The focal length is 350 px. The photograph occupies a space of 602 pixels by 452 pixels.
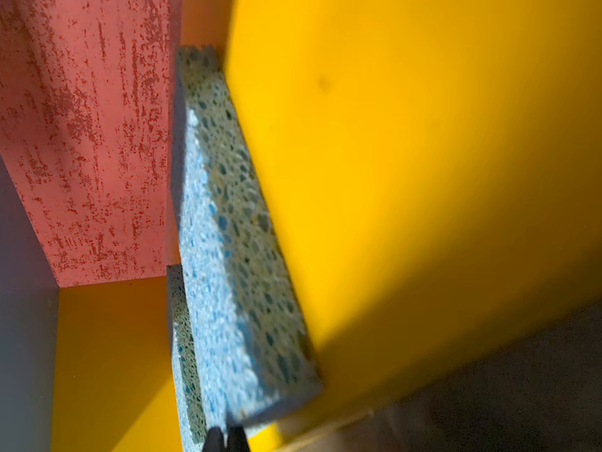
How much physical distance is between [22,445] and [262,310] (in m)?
0.232

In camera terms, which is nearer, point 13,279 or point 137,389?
point 13,279

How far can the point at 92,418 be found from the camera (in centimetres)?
26.0

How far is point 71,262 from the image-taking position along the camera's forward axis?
1.821 ft

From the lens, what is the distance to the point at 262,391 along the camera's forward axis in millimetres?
71

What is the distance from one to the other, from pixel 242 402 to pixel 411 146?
2.48 inches

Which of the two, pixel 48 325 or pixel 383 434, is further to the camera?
pixel 48 325

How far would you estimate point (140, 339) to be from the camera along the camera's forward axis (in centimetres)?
31.1

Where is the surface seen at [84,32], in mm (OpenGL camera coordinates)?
(-212, 179, -314)

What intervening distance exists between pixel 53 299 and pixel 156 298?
0.100 meters

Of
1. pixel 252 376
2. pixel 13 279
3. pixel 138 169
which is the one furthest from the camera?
pixel 138 169

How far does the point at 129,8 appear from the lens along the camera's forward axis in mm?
319

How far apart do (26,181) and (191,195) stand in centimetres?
43.7

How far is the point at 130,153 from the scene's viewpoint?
0.439 meters

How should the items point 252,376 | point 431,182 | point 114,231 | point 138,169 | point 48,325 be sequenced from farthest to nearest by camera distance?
1. point 114,231
2. point 138,169
3. point 48,325
4. point 252,376
5. point 431,182

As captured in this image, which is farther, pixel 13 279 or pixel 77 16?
pixel 77 16

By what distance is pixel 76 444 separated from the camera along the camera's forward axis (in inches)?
9.67

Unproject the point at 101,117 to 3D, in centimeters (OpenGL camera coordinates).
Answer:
(-23.9, 12.4, -38.4)

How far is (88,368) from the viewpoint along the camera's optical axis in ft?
0.917

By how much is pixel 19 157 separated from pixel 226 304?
1.484ft

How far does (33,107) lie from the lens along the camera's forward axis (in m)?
0.340

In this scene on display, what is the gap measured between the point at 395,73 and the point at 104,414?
32.9 centimetres

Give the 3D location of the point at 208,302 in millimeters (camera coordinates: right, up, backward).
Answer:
(-28, -22, -100)
